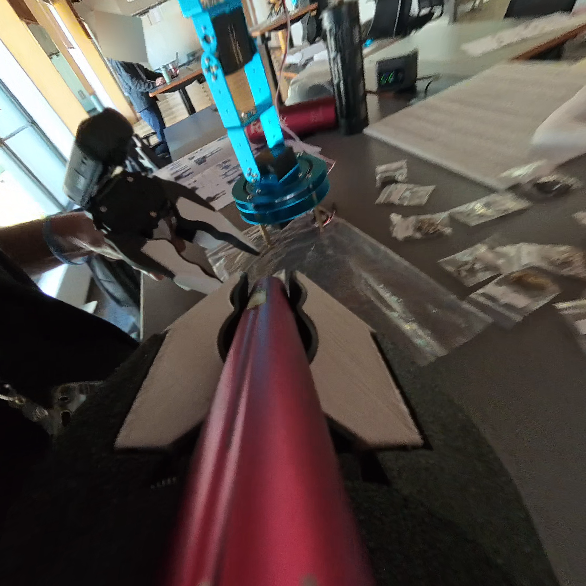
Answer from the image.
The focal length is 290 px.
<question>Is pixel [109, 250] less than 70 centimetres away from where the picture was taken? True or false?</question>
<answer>true</answer>
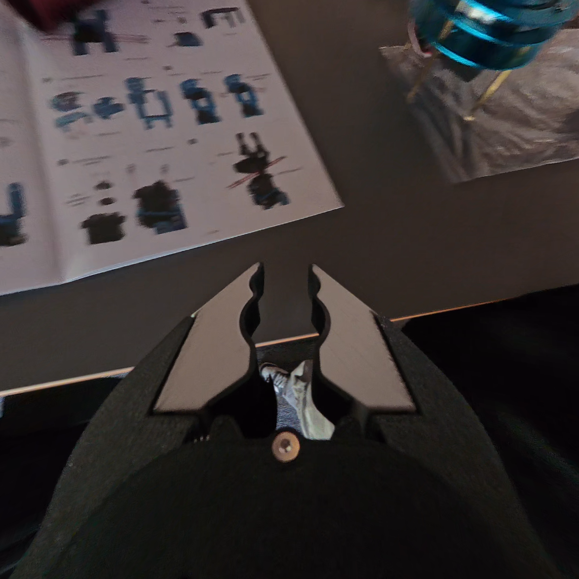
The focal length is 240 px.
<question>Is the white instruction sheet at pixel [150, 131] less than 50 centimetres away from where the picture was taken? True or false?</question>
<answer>true</answer>
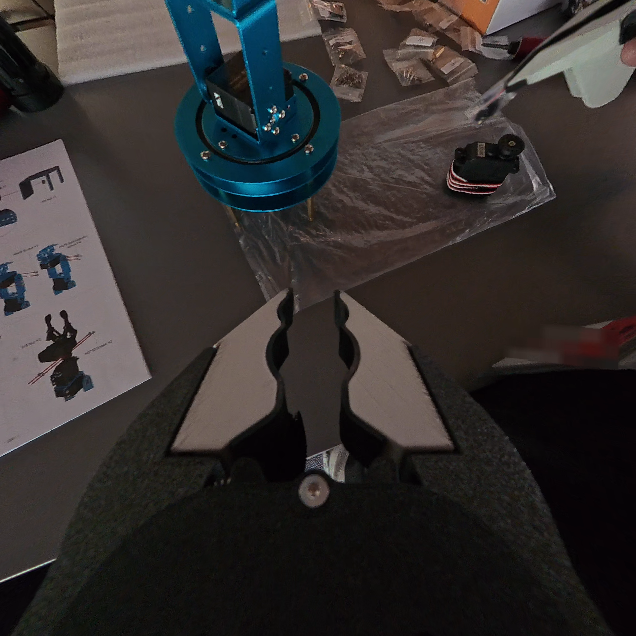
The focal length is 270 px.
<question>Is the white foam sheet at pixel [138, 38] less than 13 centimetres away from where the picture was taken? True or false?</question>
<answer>false</answer>
